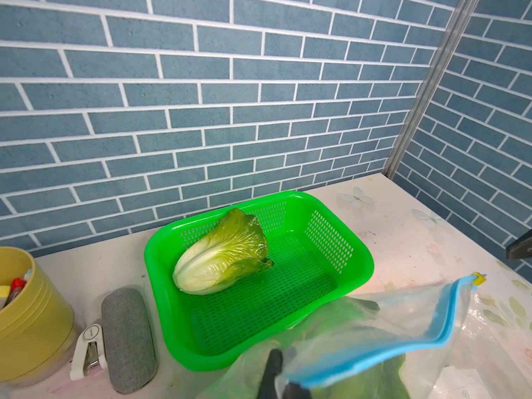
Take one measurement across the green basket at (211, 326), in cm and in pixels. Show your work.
Real size ~ 35.5 cm
Opposite edges: (160, 318), (332, 213)
Size in the image = sqrt((332 - 160)**2 + (318 - 213)**2) = 202 px
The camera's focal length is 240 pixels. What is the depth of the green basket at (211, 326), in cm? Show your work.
Distance = focal length * real size / size in the image = 240 * 35.5 / 202 = 42.2 cm
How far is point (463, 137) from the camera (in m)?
0.702
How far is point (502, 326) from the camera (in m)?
0.510
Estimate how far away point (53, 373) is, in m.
0.330
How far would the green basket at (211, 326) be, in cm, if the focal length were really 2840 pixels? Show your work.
Distance = focal length * real size / size in the image = 2840 * 35.5 / 202 = 499.1 cm
